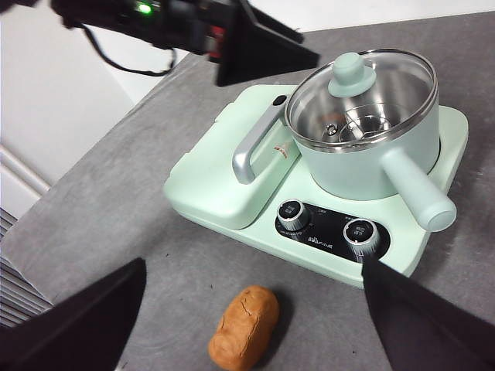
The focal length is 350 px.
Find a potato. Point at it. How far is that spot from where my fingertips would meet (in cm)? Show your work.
Where the fingertips would meet: at (256, 268), depth ≈ 12.3 cm
Potato: at (237, 344), depth ≈ 35.4 cm
Ahead = object depth - fingertip depth = 35.4 - 12.3 = 23.1 cm
Right of the fingertips ≈ -1.7 cm
Down from the fingertips ≈ 13.2 cm
Total distance = √(ahead² + right² + down²) = √(23.1² + (-1.7)² + 13.2²) = 26.7 cm
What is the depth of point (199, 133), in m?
0.735
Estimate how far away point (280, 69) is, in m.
0.325
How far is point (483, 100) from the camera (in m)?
0.482
